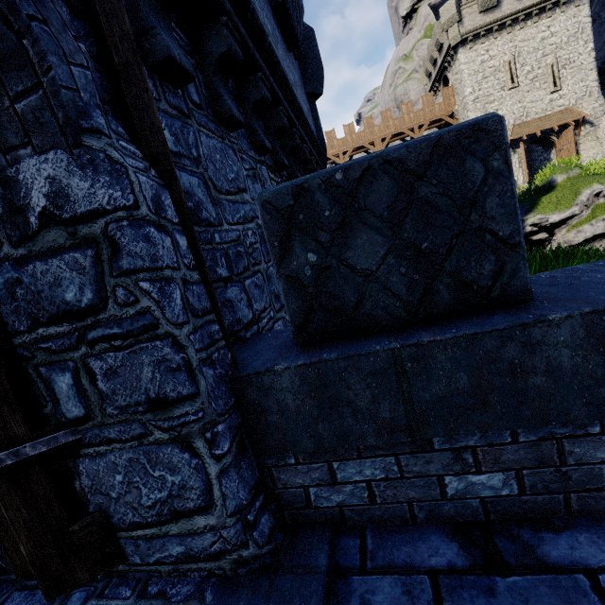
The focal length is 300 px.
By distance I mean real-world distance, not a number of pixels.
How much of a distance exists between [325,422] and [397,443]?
0.40 m

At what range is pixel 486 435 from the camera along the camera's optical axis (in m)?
1.53

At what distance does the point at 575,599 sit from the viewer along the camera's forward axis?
1206 mm

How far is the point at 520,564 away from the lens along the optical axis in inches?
54.7

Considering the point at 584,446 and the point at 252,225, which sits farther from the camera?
the point at 252,225

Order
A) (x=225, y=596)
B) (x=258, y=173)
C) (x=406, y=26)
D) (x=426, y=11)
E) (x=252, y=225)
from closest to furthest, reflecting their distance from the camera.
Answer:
1. (x=225, y=596)
2. (x=252, y=225)
3. (x=258, y=173)
4. (x=426, y=11)
5. (x=406, y=26)

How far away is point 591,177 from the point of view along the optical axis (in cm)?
1652

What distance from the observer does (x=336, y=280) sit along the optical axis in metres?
1.79

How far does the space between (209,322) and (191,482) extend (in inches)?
32.5

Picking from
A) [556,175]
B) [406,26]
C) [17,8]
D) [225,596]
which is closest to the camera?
[17,8]

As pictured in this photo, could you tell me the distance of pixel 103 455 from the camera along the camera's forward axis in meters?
1.63

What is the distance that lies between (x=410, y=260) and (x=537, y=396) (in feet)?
2.91

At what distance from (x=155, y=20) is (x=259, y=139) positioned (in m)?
1.94

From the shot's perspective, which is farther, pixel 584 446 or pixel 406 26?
pixel 406 26

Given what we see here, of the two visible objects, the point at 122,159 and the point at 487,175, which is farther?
the point at 487,175

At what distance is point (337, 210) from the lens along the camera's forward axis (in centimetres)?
171

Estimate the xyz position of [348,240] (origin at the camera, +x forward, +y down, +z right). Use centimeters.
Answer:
(173, -35, 26)

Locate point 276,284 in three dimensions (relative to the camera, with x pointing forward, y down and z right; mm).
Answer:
(3672, -224, -316)

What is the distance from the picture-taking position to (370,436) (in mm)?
1647

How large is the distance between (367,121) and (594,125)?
19.5m

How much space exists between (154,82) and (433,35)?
38862mm

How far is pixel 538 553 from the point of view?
141 cm

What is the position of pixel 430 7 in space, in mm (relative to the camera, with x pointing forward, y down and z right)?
(63594, -62103, 26928)
